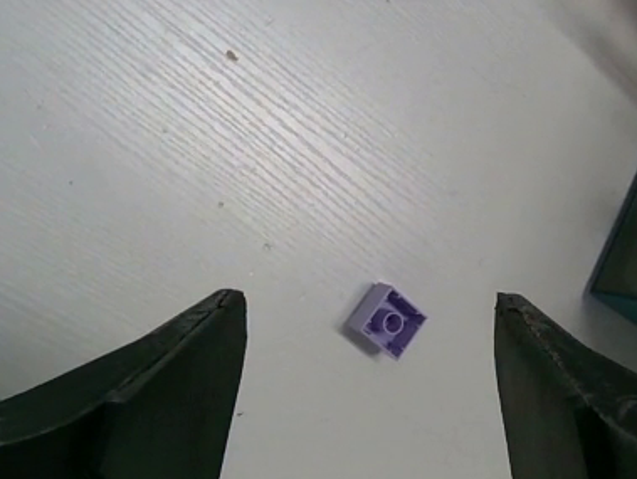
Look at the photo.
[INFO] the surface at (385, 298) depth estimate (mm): 376
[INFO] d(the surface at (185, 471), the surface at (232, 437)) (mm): 273
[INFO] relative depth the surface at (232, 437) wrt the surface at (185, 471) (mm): 262
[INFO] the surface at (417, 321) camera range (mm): 387
